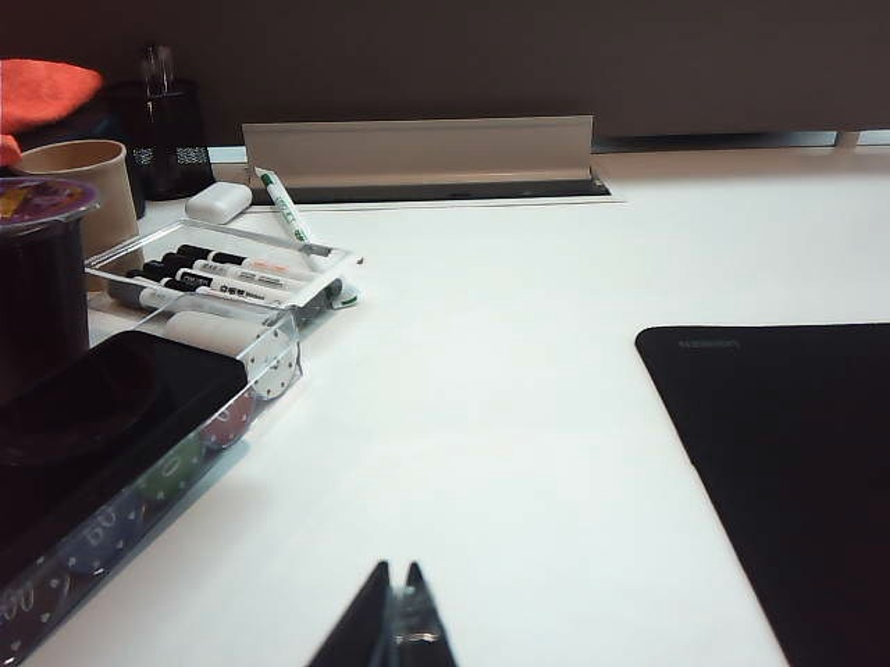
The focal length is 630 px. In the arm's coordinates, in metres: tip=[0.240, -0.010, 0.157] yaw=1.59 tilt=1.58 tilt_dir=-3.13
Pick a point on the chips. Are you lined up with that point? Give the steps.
Chips: pixel (98, 528)
Where the gripper would land if it went straight down: below the image
Offset right in the image ~ -0.134 m
Offset up in the image ~ 0.113 m
Image right, in the arm's axes = (cos(yaw), sin(yaw)) = (cos(1.59), sin(1.59)) = (-0.019, 1.000)
Image up, in the arm's axes = (-sin(yaw), cos(yaw)) = (-1.000, -0.019)
Move = offset right * image right + offset up * image up = -0.134 * (-0.019, 1.000) + 0.113 * (-1.000, -0.019) = (-0.110, -0.136) m
New position = tip + move = (0.240, -0.010) + (-0.110, -0.136) = (0.130, -0.146) m
Distance to move = sqrt((-0.110)**2 + (-0.136)**2) = 0.175 m
Lined up (within 0.02 m)? 0.175 >= 0.02, so no
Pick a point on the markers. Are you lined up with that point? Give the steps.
Markers: pixel (223, 271)
Where the gripper would land if it went straight down: below the image
Offset right in the image ~ -0.164 m
Offset up in the image ~ 0.354 m
Image right, in the arm's axes = (cos(yaw), sin(yaw)) = (cos(1.59), sin(1.59)) = (-0.019, 1.000)
Image up, in the arm's axes = (-sin(yaw), cos(yaw)) = (-1.000, -0.019)
Move = offset right * image right + offset up * image up = -0.164 * (-0.019, 1.000) + 0.354 * (-1.000, -0.019) = (-0.351, -0.171) m
New position = tip + move = (0.240, -0.010) + (-0.351, -0.171) = (-0.111, -0.181) m
Distance to move = sqrt((-0.351)**2 + (-0.171)**2) = 0.390 m
Lined up (within 0.02 m)? 0.390 >= 0.02, so no
